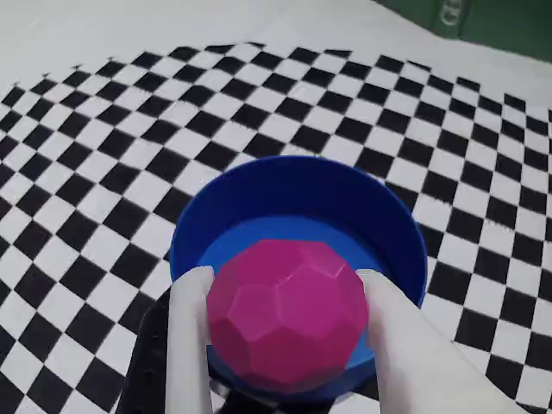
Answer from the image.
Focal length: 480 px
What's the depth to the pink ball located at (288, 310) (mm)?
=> Approximately 91 millimeters.
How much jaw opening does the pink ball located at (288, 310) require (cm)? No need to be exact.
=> Approximately 3 centimeters.
